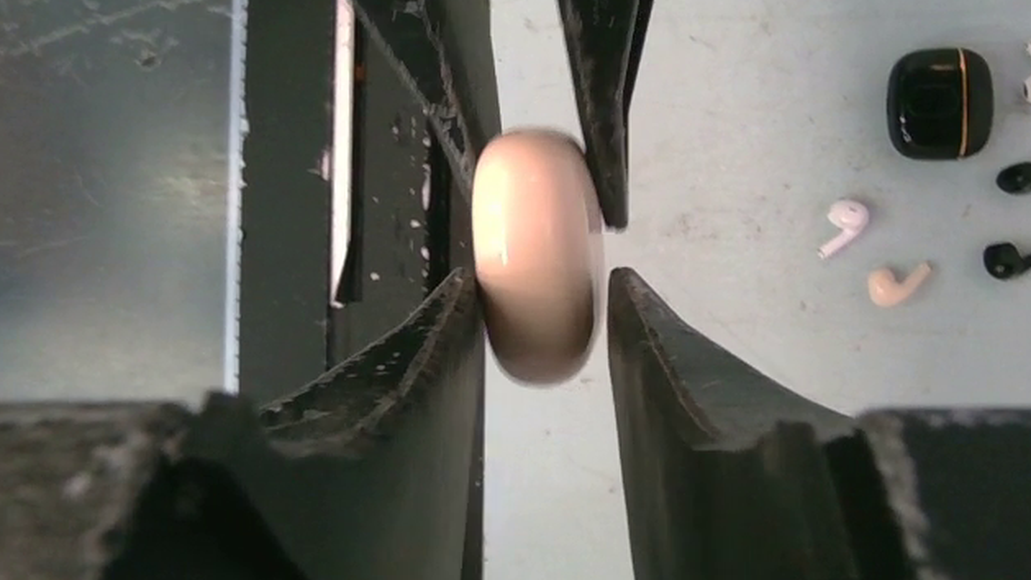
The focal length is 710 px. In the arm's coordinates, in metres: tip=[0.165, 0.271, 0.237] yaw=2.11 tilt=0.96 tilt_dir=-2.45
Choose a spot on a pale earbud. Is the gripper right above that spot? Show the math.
Pale earbud: at (890, 292)
Spot straight below the gripper: (543, 280)
Offset right in the image ~ 0.121 m
Offset up in the image ~ -0.018 m
Image right, in the arm's axes = (cos(yaw), sin(yaw)) = (cos(2.11), sin(2.11)) = (-0.513, 0.858)
Image up, in the arm's axes = (-sin(yaw), cos(yaw)) = (-0.858, -0.513)
Move = offset right * image right + offset up * image up = 0.121 * (-0.513, 0.858) + (-0.018) * (-0.858, -0.513) = (-0.047, 0.113) m
New position = tip + move = (0.165, 0.271) + (-0.047, 0.113) = (0.118, 0.384) m
Distance to move = sqrt((-0.047)**2 + 0.113**2) = 0.122 m
Lined up (within 0.02 m)? 0.122 >= 0.02, so no
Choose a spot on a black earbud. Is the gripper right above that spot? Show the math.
Black earbud: at (1007, 264)
Spot straight below the gripper: (543, 280)
Offset right in the image ~ 0.173 m
Offset up in the image ~ -0.005 m (measured parallel to the ground, though from here the point appears above the landing spot)
Image right, in the arm's axes = (cos(yaw), sin(yaw)) = (cos(2.11), sin(2.11)) = (-0.513, 0.858)
Image up, in the arm's axes = (-sin(yaw), cos(yaw)) = (-0.858, -0.513)
Move = offset right * image right + offset up * image up = 0.173 * (-0.513, 0.858) + (-0.005) * (-0.858, -0.513) = (-0.084, 0.151) m
New position = tip + move = (0.165, 0.271) + (-0.084, 0.151) = (0.081, 0.422) m
Distance to move = sqrt((-0.084)**2 + 0.151**2) = 0.173 m
Lined up (within 0.02 m)? 0.173 >= 0.02, so no
